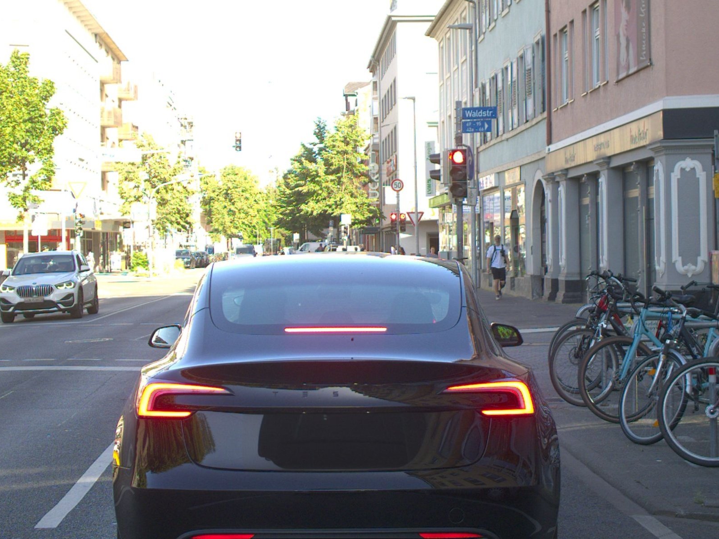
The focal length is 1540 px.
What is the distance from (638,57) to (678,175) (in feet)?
13.3

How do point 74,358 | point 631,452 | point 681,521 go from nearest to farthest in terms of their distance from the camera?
point 681,521, point 631,452, point 74,358

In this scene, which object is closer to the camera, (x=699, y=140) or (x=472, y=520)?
(x=472, y=520)

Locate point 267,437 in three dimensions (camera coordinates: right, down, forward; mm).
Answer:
(-343, 623, 5753)

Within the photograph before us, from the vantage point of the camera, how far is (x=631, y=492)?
956 cm

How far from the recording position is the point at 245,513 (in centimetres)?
578

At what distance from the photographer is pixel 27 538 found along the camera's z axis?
7942 millimetres

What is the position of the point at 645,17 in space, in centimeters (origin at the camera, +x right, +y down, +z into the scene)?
(553, -483, 2980)

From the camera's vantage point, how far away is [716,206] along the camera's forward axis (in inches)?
1067

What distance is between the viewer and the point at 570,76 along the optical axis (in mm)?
38959

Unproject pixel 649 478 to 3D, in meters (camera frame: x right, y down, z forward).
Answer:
(1.86, 1.33, 9.91)

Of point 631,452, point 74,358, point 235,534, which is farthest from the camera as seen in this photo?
point 74,358

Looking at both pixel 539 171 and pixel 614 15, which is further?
pixel 539 171

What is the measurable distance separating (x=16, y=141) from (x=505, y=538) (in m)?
40.2

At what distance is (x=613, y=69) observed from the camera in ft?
112

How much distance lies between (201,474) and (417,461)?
2.70ft

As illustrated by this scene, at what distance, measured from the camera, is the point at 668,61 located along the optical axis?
28211 mm

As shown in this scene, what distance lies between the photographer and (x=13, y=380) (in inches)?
692

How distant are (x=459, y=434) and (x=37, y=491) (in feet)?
14.8

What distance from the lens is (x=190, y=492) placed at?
226 inches

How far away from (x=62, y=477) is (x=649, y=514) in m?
3.80

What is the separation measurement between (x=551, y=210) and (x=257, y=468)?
37780mm

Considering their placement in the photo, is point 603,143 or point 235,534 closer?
point 235,534
